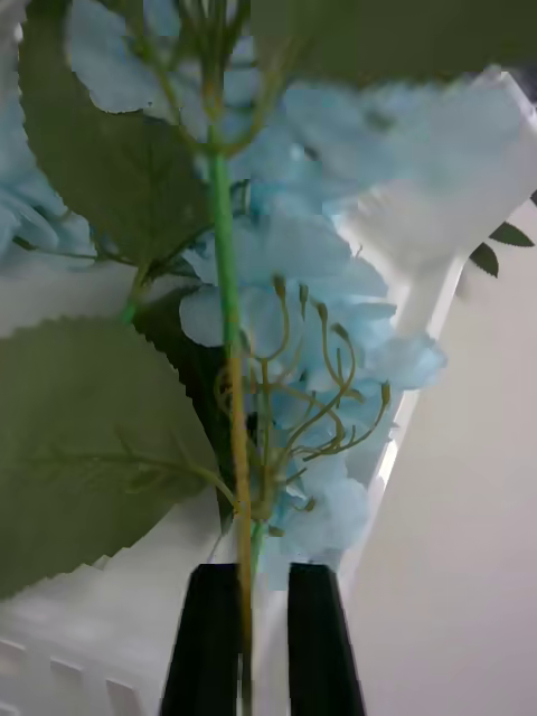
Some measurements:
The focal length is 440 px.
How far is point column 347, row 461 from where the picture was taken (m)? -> approx. 0.254 metres
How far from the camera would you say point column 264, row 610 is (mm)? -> approx. 240 millimetres
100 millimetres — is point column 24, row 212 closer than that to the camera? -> nope
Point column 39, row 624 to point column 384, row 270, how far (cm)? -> approx. 29.3 centimetres
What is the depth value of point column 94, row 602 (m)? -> approx. 0.199 metres
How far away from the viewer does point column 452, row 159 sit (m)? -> approx. 0.275 metres
